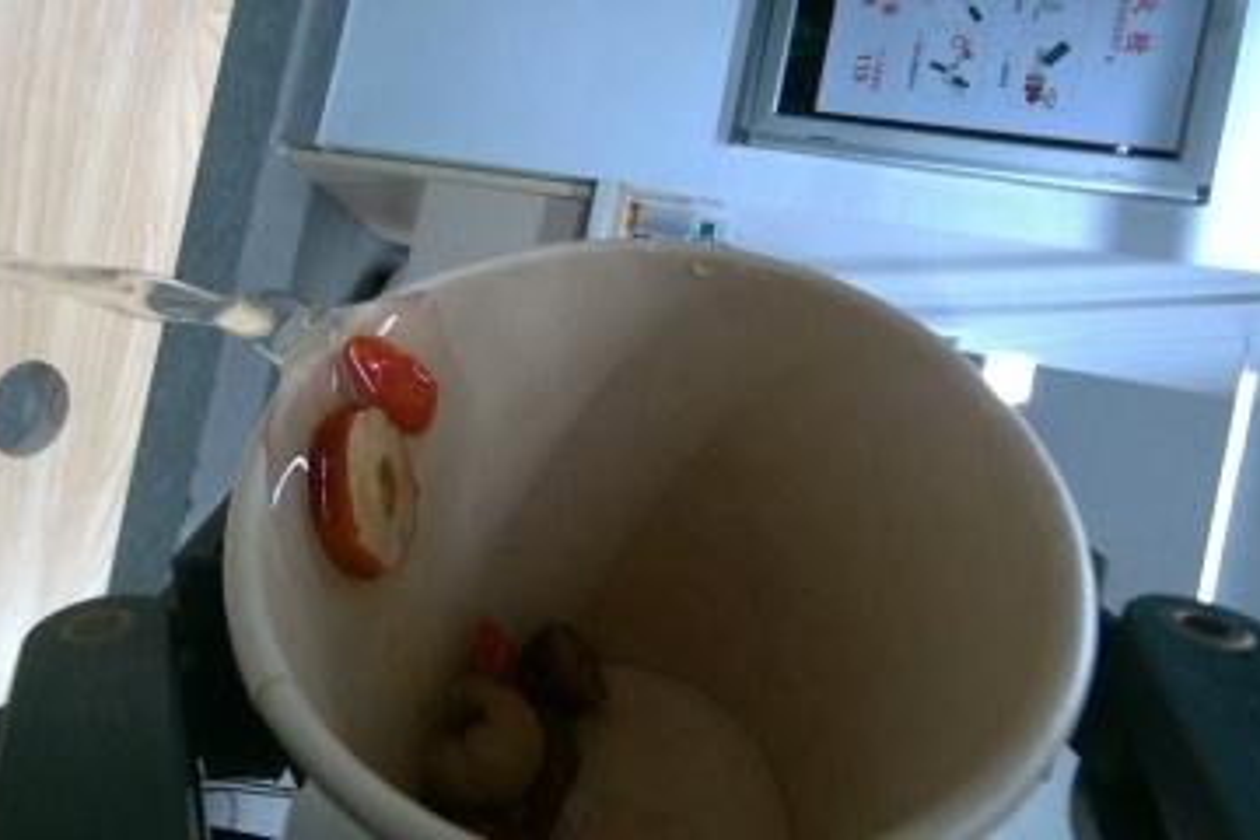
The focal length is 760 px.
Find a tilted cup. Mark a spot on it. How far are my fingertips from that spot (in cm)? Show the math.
Where the fingertips would meet: at (593, 464), depth ~ 11.2 cm
Tilted cup: at (670, 526), depth ~ 13.9 cm
Ahead = object depth - fingertip depth = 13.9 - 11.2 = 2.7 cm
Right of the fingertips ~ 1.6 cm
Down from the fingertips ~ 1.3 cm
Total distance = sqrt(ahead**2 + right**2 + down**2) = sqrt(2.7**2 + 1.6**2 + 1.3**2) = 3.4 cm
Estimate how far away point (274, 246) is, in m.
1.59
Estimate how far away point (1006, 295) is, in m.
1.57
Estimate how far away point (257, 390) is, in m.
1.65
